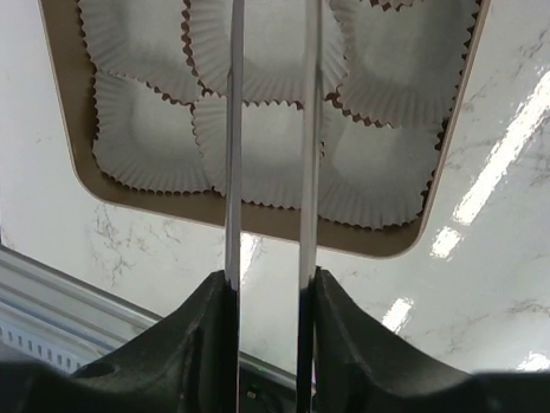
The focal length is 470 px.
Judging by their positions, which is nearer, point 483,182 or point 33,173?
point 483,182

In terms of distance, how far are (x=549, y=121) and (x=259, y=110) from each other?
0.144m

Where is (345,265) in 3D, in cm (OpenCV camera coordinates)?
(4.7, 3.9, 30.5)

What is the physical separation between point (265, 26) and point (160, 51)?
0.054 meters

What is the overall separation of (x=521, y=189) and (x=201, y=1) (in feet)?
0.623

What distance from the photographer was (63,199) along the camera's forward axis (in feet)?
1.126

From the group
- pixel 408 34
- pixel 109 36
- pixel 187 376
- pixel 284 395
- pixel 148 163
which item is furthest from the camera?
pixel 284 395

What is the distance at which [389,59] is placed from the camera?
0.216m

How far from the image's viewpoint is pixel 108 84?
25.4 cm

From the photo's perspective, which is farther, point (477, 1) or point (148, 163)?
point (148, 163)

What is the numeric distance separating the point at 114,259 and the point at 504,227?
10.88 inches

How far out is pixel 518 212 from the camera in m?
0.256

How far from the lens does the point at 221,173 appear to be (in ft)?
0.848

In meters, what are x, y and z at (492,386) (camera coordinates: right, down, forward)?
(0.016, 0.013, 0.034)

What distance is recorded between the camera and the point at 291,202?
0.847 feet

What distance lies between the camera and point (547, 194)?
0.809ft

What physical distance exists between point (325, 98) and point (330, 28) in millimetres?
32

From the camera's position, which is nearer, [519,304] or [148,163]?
[148,163]

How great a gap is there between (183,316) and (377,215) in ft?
0.547

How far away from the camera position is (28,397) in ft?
0.113

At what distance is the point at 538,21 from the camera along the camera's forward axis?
0.210m

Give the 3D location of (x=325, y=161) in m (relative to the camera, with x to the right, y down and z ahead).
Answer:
(0.027, -0.024, 0.253)

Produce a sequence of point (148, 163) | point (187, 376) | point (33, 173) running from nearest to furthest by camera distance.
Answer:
1. point (187, 376)
2. point (148, 163)
3. point (33, 173)
